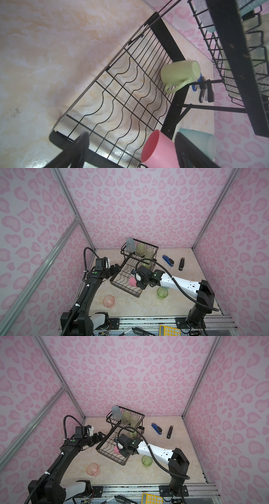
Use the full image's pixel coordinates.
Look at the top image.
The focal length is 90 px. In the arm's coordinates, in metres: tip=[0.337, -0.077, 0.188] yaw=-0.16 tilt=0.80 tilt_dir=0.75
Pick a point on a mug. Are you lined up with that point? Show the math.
Mug: at (180, 73)
Going straight down, the gripper lands at: (92, 113)
Gap right in the picture ≈ 0.239 m
Gap up in the picture ≈ 0.111 m
Picture right, in the arm's axes = (cos(yaw), sin(yaw)) = (cos(-0.16), sin(-0.16)) = (0.987, -0.159)
Picture up, in the arm's axes = (-sin(yaw), cos(yaw)) = (0.159, 0.987)
Move = gap right * picture right + gap up * picture up = 0.239 * (0.987, -0.159) + 0.111 * (0.159, 0.987) = (0.254, 0.072) m
Goal = tip + move = (0.337, -0.077) + (0.254, 0.072) = (0.591, -0.005) m
Length of the move = sqrt(0.254^2 + 0.072^2) = 0.264 m
Lined up (within 0.02 m)? 0.264 >= 0.02, so no
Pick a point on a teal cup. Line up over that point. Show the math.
Teal cup: at (202, 144)
Going straight down, the gripper lands at: (92, 113)
Gap right in the picture ≈ 0.356 m
Gap up in the picture ≈ -0.117 m
Picture right, in the arm's axes = (cos(yaw), sin(yaw)) = (cos(-0.16), sin(-0.16)) = (0.987, -0.159)
Picture up, in the arm's axes = (-sin(yaw), cos(yaw)) = (0.159, 0.987)
Move = gap right * picture right + gap up * picture up = 0.356 * (0.987, -0.159) + (-0.117) * (0.159, 0.987) = (0.333, -0.172) m
Goal = tip + move = (0.337, -0.077) + (0.333, -0.172) = (0.670, -0.249) m
Length of the move = sqrt(0.333^2 + (-0.172)^2) = 0.375 m
Lined up before moving (within 0.02 m)? 0.375 >= 0.02, so no
